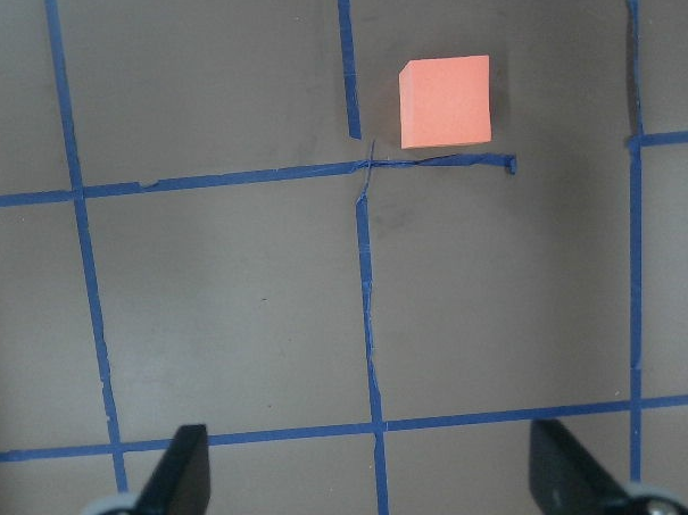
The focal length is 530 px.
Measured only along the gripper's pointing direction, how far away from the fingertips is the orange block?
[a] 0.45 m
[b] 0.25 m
[b]

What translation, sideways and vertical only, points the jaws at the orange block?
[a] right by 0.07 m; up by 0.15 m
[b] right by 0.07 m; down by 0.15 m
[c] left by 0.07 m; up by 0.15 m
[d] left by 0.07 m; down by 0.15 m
[a]

